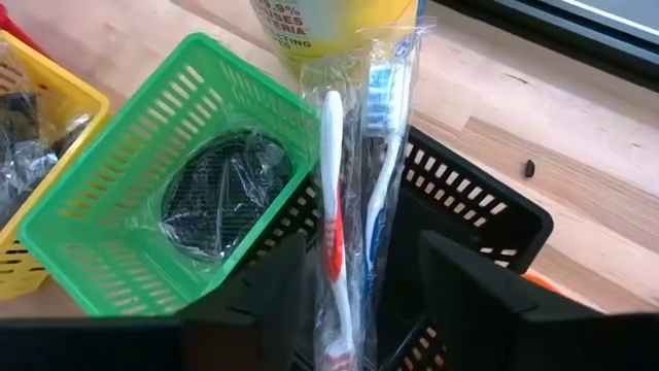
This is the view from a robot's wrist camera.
the green tray measured width	6 in.
